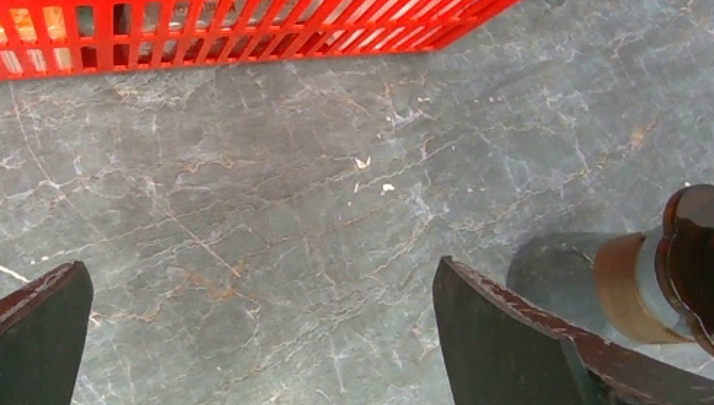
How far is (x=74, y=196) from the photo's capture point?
36.1 cm

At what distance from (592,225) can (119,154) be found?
351mm

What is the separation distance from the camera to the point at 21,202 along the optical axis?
34.8cm

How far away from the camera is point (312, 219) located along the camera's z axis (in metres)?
0.416

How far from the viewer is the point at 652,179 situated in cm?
53.6

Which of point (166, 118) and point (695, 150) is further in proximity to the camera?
point (695, 150)

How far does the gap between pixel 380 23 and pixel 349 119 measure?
78 millimetres

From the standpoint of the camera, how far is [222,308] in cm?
37.9

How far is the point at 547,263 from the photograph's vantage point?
470mm

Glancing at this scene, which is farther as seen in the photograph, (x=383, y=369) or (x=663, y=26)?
(x=663, y=26)

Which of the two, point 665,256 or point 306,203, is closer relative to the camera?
point 665,256

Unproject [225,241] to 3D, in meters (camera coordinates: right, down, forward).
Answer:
(-0.084, 0.025, 0.390)

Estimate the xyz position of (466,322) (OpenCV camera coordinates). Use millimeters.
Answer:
(22, 25, 132)

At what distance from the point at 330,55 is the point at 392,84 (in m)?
0.058

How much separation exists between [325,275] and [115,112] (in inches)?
6.74

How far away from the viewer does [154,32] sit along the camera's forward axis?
331mm

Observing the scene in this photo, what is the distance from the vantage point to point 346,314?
409mm

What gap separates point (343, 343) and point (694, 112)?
37.7 centimetres

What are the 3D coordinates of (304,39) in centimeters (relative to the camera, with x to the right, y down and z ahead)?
(-3.4, -10.1, 38.7)

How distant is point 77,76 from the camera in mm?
379

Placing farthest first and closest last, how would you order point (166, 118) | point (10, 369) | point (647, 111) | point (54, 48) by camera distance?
point (647, 111)
point (166, 118)
point (54, 48)
point (10, 369)

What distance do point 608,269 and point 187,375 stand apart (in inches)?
9.99

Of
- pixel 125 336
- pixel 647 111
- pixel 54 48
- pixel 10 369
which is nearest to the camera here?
pixel 10 369
